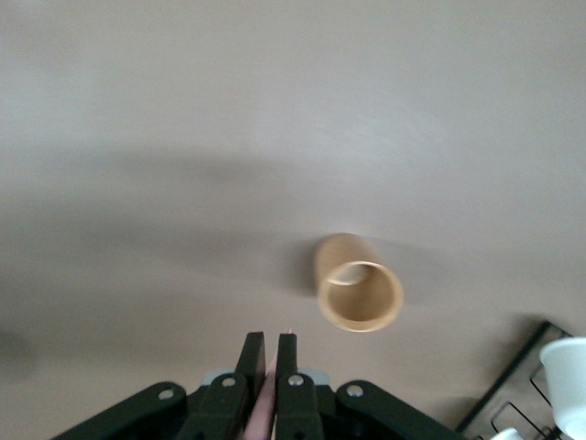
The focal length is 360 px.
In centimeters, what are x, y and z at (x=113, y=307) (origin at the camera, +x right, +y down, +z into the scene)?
(-26.0, 12.3, 50.5)

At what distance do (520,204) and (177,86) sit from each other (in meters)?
0.474

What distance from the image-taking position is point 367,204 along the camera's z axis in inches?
18.61

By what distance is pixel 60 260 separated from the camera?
490mm

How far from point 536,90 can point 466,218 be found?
0.589 ft

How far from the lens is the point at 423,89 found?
442 millimetres

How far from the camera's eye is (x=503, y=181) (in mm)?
464

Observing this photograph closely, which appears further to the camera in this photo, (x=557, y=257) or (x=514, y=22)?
(x=557, y=257)

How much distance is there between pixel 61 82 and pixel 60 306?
1.008ft

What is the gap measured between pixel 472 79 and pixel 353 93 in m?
0.148

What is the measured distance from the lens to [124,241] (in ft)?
1.589

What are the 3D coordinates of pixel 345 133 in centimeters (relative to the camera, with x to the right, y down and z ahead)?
(6.4, -11.3, 45.4)

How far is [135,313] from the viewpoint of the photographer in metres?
0.507

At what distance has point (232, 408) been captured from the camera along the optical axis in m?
0.100

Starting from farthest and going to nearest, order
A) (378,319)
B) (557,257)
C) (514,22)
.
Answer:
(557,257) > (514,22) > (378,319)

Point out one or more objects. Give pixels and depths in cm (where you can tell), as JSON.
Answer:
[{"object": "chopstick", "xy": [272, 404]}, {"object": "wooden cylinder", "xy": [356, 289], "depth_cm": 44.5}]

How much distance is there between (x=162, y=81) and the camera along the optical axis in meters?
0.442

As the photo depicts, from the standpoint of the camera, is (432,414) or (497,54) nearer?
(497,54)
